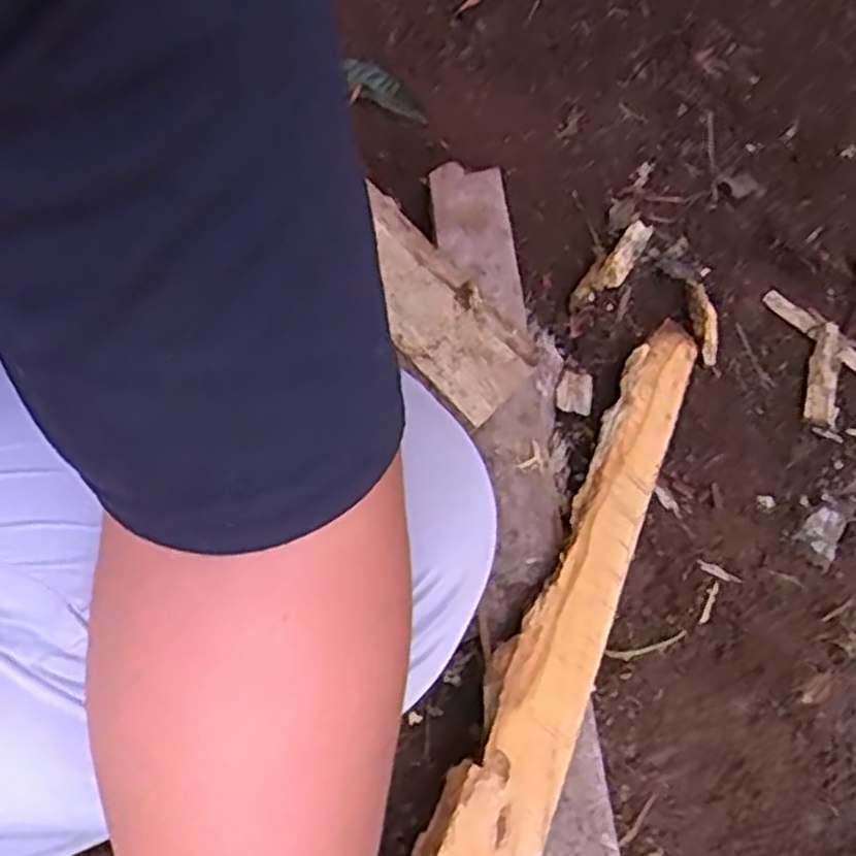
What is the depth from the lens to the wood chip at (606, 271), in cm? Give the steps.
Opposite edges: (652, 226), (571, 311)
True size parallel to the image plane ~ 10.0 cm
Apparent size = sqrt((652 - 571)**2 + (311 - 226)**2) = 117 px
Focal length ~ 820 px
Distance = focal length * true size / apparent size = 820 * 10.0 / 117 = 70.1 cm
